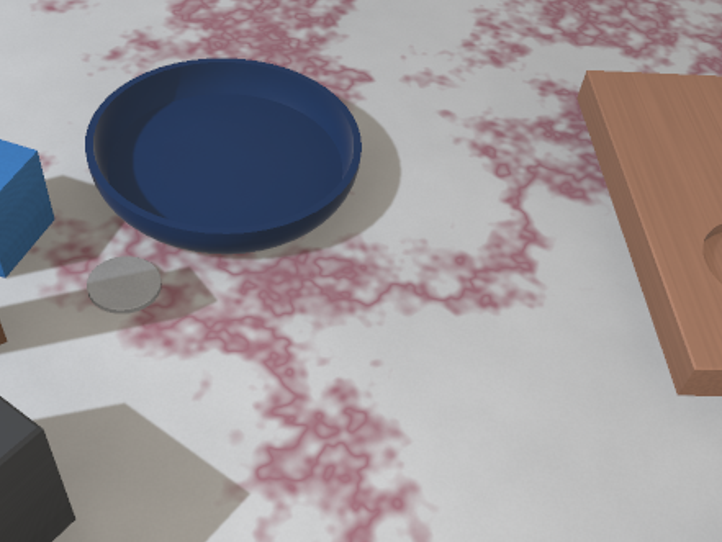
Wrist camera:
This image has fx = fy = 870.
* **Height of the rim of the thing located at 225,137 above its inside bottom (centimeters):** 1.1
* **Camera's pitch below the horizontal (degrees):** 46
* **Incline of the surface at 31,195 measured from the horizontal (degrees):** 90
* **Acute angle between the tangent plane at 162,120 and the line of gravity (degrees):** 90
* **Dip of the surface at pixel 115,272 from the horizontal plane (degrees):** 0
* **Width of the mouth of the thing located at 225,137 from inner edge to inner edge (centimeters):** 7.9
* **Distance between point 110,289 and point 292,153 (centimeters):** 7.8
